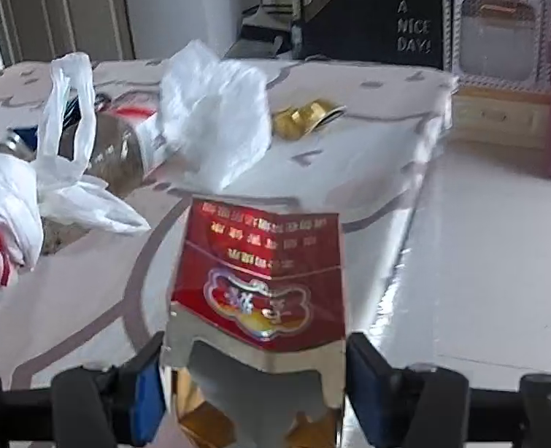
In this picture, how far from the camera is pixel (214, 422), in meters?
0.127 m

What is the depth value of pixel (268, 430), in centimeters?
12.5 cm

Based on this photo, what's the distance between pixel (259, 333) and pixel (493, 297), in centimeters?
138.4 cm

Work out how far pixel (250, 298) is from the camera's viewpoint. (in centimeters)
13.7 cm

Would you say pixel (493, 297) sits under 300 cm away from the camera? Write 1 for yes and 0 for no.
1

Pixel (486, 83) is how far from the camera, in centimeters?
195.9 cm

